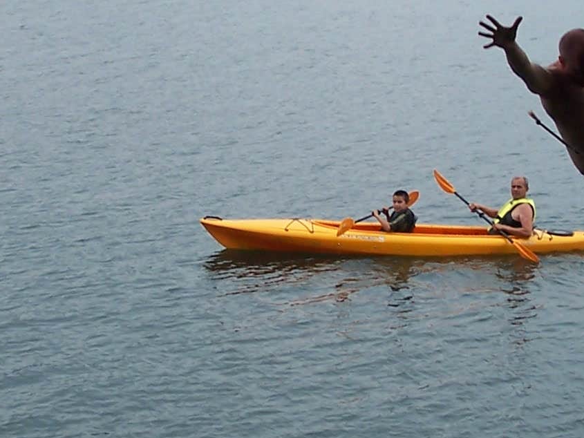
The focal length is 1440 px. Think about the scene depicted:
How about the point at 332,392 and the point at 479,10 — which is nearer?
the point at 332,392

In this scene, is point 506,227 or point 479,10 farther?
point 479,10

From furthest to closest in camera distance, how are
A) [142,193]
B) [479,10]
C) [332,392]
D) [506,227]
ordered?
[479,10] → [142,193] → [506,227] → [332,392]

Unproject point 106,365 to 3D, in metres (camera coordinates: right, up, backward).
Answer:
(-2.21, -1.75, -17.46)

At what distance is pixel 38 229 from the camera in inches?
890

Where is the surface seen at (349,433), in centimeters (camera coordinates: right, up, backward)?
(62, -230, -1559)

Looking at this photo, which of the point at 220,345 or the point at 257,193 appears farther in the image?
the point at 257,193

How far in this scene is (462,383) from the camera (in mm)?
16966

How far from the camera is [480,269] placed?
832 inches

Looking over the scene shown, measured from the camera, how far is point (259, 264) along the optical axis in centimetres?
2140

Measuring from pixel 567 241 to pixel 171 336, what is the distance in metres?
6.34

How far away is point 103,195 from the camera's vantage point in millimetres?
24644

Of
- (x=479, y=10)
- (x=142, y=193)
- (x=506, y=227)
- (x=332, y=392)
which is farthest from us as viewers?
(x=479, y=10)

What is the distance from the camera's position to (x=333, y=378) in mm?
17042

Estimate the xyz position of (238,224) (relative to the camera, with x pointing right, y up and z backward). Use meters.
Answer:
(-0.78, -0.08, -21.48)

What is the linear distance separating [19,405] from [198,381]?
6.71 ft

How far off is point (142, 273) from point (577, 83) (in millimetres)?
14888

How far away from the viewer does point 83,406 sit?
640 inches

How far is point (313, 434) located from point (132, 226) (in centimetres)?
813

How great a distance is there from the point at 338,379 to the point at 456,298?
360cm

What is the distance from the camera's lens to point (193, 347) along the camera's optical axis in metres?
18.1

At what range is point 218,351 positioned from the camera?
17886mm

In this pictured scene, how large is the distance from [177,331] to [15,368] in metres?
2.27
